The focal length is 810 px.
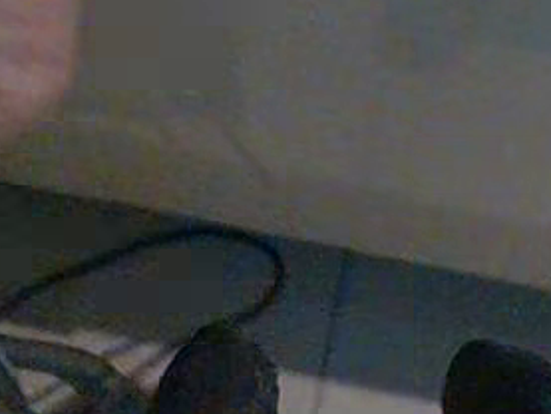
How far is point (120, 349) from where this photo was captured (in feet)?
2.03

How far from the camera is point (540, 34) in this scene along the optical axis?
291 millimetres

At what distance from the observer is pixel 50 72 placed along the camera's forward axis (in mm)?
195

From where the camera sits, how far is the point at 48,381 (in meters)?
0.59

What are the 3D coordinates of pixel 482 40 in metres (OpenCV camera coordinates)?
(0.076, -0.060, 0.304)

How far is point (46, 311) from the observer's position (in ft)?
2.05

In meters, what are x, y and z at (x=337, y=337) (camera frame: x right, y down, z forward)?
(0.049, 0.104, 0.624)

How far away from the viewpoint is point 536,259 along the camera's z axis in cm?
54.4

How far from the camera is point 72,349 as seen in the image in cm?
59.9

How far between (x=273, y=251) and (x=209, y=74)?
27.8cm

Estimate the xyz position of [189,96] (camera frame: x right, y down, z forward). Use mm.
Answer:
(-42, -53, 409)

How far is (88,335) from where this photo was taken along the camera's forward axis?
620mm

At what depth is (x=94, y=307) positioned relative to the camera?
2.057ft

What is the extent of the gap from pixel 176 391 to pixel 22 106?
0.455ft

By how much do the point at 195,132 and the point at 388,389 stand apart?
0.907 ft
